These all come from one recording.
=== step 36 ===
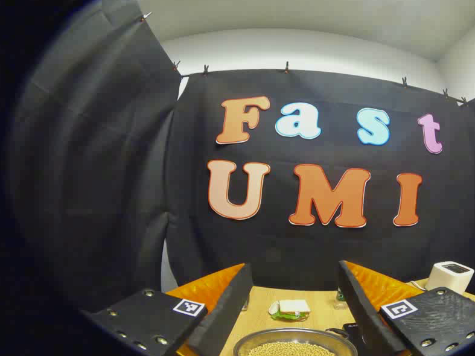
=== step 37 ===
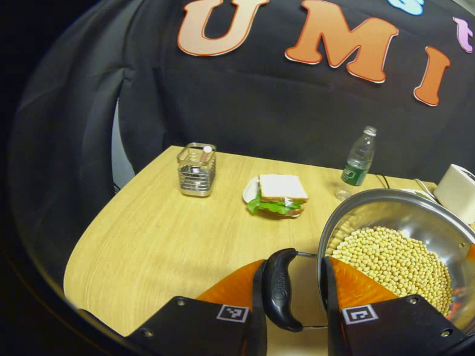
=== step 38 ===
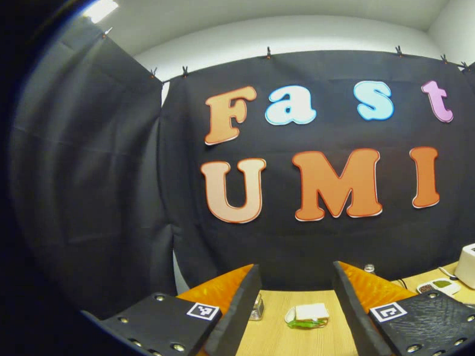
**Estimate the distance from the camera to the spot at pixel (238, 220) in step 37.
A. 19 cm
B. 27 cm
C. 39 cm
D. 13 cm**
C

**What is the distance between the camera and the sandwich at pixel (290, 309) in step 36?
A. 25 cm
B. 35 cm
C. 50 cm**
C

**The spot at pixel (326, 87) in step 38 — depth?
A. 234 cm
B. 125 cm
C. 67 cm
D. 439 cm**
C

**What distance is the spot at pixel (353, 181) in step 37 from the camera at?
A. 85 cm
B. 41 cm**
B

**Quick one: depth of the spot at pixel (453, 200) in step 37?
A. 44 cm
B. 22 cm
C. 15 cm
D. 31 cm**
D

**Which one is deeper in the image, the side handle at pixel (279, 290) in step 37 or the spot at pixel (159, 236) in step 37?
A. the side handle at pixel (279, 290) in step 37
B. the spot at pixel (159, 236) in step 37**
B

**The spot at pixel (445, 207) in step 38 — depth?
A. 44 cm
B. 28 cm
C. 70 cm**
A

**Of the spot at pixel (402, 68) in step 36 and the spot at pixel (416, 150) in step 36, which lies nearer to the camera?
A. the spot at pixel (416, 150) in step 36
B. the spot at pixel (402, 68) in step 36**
A

